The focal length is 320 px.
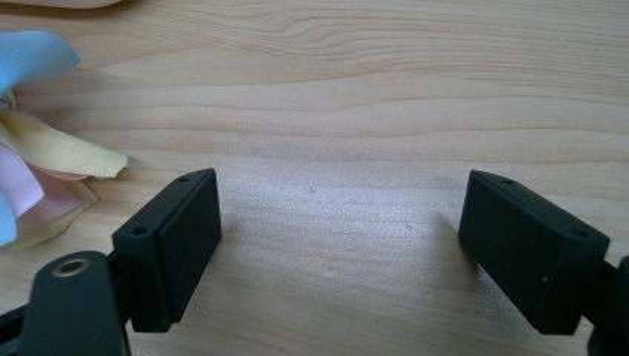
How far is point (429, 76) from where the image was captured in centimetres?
13.0

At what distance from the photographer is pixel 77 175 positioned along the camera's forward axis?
0.323 feet

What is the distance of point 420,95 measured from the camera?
12.5 centimetres

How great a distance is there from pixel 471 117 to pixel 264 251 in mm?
89

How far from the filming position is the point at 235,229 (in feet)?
0.331

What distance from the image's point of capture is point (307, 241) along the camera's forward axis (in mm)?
99

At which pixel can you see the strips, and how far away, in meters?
(33, 140), 0.096 meters

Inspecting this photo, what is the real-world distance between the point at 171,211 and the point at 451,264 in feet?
0.257

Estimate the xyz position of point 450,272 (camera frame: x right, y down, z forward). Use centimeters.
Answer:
(4.0, 2.7, 9.4)

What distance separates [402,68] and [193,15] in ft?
0.324

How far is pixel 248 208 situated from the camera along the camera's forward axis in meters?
0.104

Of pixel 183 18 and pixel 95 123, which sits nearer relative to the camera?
pixel 95 123

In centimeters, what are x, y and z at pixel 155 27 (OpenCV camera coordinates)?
(-7.1, -6.8, 14.4)

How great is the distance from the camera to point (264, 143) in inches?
4.54

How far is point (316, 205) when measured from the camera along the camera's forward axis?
10.4 centimetres

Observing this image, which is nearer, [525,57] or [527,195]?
[527,195]
